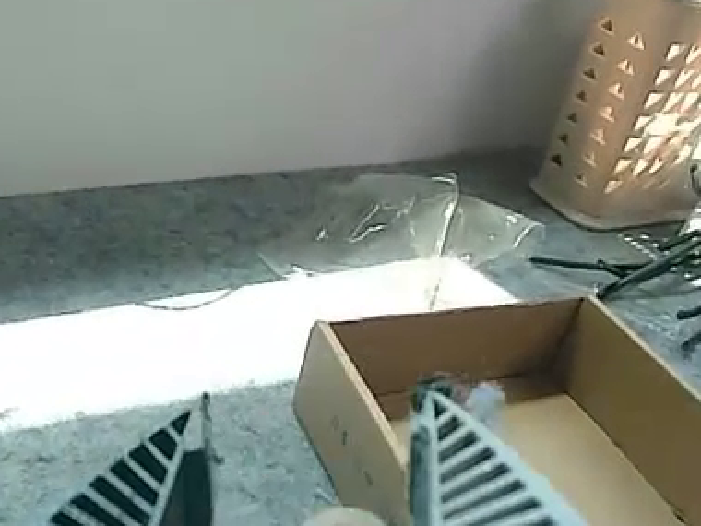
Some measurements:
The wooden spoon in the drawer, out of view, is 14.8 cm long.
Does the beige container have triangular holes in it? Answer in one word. Yes
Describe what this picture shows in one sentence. Gripper fingers are over a grey speckled surface with an open cardboard box, a clear plastic item, some dark thin objects and a beige container with holes, with a bright patch of light across the surface.
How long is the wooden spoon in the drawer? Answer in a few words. 14.8 cm
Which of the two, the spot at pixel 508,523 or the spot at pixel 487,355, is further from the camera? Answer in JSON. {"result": "spot at pixel 487,355"}
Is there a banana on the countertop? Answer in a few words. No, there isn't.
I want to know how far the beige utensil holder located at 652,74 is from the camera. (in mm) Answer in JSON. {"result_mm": 549}
